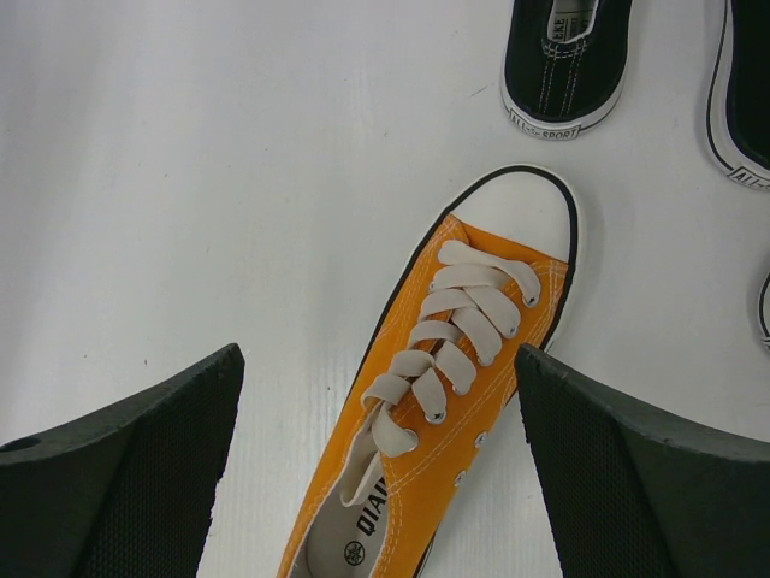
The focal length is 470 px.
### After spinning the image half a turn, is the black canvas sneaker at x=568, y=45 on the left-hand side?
yes

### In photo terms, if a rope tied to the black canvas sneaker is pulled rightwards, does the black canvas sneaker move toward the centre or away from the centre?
away from the centre

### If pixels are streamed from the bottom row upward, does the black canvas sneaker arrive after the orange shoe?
yes

